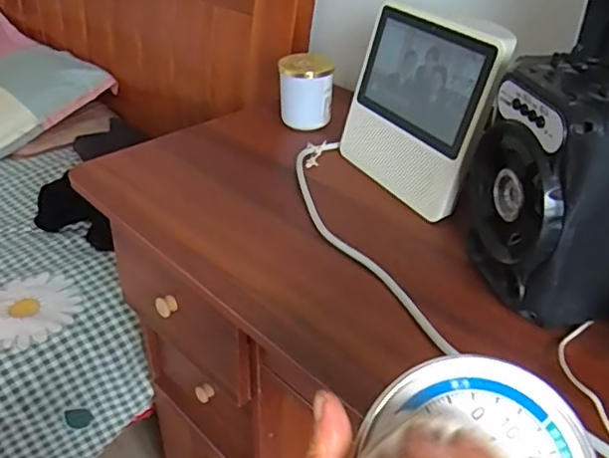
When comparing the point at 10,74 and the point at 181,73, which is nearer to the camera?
the point at 181,73

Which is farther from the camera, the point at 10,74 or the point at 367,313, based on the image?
the point at 10,74

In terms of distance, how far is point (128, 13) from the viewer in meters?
1.19

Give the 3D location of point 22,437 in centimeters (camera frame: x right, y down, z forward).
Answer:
(-39.2, 28.9, 81.6)

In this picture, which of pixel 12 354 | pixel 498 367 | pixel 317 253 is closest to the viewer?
pixel 498 367

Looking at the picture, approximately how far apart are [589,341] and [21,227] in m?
0.90

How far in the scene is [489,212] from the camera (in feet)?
1.65

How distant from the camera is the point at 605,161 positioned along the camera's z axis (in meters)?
0.40

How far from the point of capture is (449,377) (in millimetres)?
303

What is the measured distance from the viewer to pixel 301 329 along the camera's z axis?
0.49m

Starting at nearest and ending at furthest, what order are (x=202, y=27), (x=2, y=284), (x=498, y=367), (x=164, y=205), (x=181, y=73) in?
(x=498, y=367) < (x=164, y=205) < (x=2, y=284) < (x=202, y=27) < (x=181, y=73)

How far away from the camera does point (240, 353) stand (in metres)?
0.58

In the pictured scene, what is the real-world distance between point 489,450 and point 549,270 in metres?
0.22

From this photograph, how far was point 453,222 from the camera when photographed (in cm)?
60.5

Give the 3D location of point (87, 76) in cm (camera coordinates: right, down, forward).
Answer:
(-47.1, -33.1, 127.1)

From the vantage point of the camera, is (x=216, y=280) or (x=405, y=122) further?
(x=405, y=122)

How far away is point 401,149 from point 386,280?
0.18m

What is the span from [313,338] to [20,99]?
41.20 inches

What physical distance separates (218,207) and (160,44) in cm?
65.4

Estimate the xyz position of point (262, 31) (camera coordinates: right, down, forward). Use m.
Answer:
(-0.066, -0.309, 0.919)

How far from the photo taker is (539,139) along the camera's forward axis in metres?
0.43

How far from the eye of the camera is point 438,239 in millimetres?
588

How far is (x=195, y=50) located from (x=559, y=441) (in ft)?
3.20
